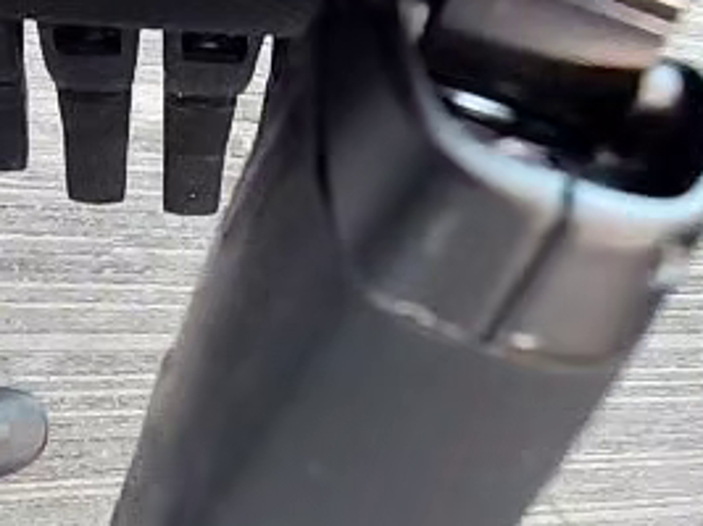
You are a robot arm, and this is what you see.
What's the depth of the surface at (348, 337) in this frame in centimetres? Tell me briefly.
Looks like 5.1cm.
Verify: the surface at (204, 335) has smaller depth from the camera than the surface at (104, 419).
yes
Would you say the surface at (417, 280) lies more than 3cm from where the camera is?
yes
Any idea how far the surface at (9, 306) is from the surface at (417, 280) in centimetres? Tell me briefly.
I'd say 61.1cm.
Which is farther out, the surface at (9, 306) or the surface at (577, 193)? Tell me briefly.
It would be the surface at (9, 306).
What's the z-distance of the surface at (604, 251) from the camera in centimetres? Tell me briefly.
Maybe 4.7cm.
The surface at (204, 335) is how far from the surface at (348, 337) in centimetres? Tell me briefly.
Straight line: 1.5cm.
